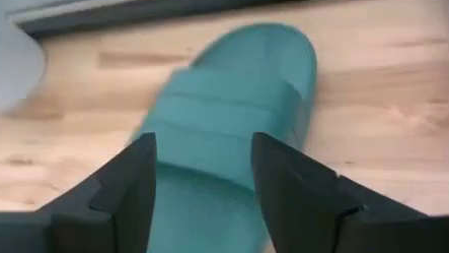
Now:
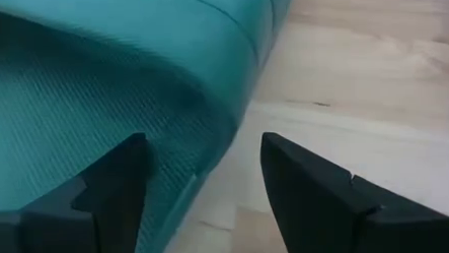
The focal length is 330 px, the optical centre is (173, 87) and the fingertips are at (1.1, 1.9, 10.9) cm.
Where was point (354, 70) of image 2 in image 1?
[368, 135]
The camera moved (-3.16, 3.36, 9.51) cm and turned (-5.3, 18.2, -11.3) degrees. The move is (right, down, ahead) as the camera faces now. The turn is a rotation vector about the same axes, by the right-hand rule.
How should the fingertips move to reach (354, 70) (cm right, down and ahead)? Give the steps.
In image 1: (368, 135)
Lens distortion: small
Corrected for the turn = (368, 135) rotated by (5.3, -18.2, 11.3) degrees = (236, 123)
Parallax in x = 236 - 354 = -118 px
Pixels from centre = 236 - 173 = 63 px
Depth = (focal length × move right - pixels from centre × move ahead) / parallax = (330 × (-3.16) - 63 × 9.51) / (-118) = (-1042.8 - 599.13) / (-118) = -1641.93 / (-118) = 13.9 cm
Right of the camera = (x - centre x) × depth / focal length = (354 - 173) × 13.9 / 330 = 7.6 cm
Down from the camera = (y - centre y) × depth / focal length = (70 - 87) × 13.9 / 330 = -0.7 cm
From the fingertips = (right, down, depth) - fingertips = (7.6, -0.7, 13.9) - (1.1, 1.9, 10.9) = (6.5, -2.6, 3.0) cm
Between the fingers? no
